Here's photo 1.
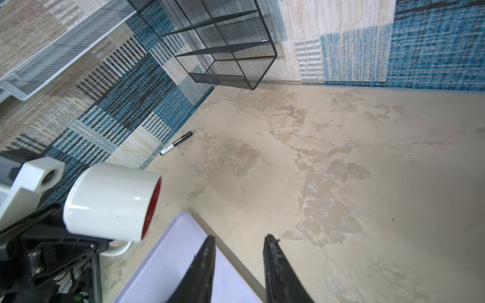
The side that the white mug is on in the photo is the left.
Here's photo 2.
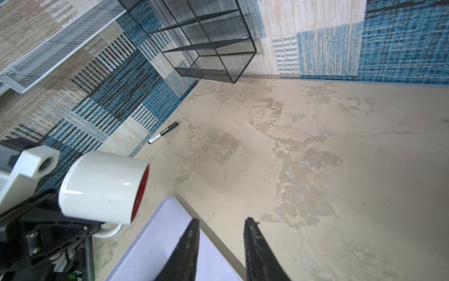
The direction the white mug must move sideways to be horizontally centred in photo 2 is right.
